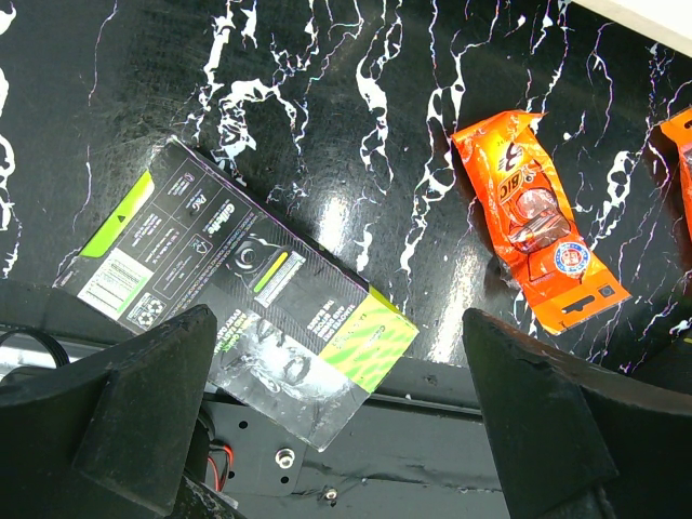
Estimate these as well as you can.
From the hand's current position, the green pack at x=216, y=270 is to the left.
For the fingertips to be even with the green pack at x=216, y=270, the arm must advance 6.1 cm.
